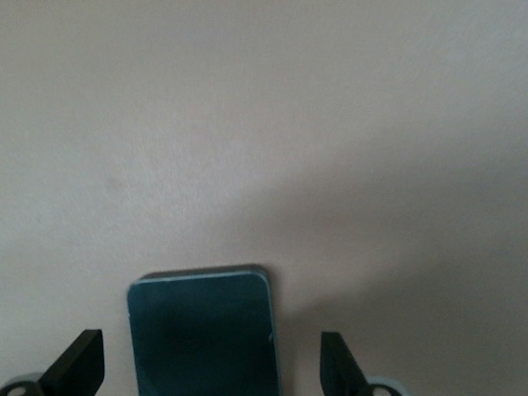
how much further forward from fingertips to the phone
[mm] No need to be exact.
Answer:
20 mm ahead.
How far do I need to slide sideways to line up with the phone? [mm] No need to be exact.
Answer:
It's 8 mm to the left.
